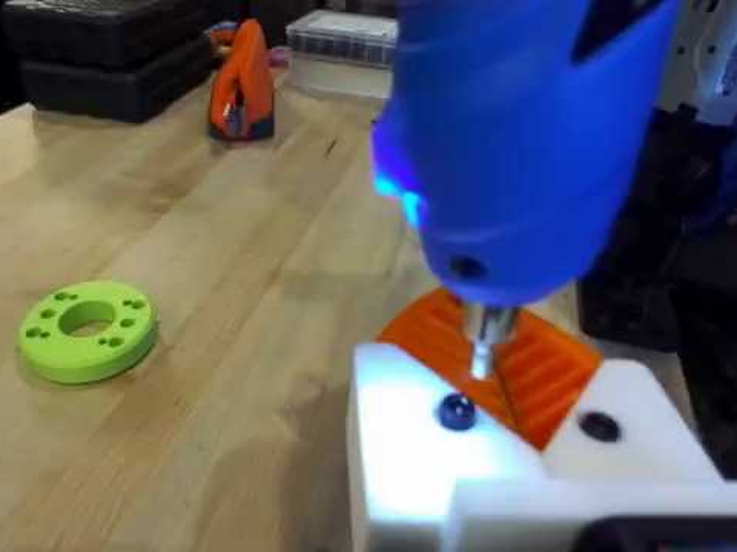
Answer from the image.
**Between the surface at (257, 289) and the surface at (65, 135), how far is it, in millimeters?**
The vector from the surface at (65, 135) to the surface at (257, 289) has a length of 385 mm.

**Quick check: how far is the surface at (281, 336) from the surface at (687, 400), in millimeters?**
distance from the surface at (281, 336) to the surface at (687, 400) is roughly 282 mm

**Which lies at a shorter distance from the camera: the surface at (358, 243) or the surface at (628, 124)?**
Looking at the surface at (358, 243) and the surface at (628, 124), what sits nearer the lens is the surface at (628, 124).

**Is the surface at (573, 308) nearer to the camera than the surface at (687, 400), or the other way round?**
Comparing the surface at (687, 400) with the surface at (573, 308), the nearer to the camera is the surface at (687, 400).

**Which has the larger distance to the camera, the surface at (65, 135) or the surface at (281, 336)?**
Of the surface at (65, 135) and the surface at (281, 336), the one sitting further away is the surface at (65, 135).

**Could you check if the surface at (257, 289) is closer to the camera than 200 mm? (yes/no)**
No

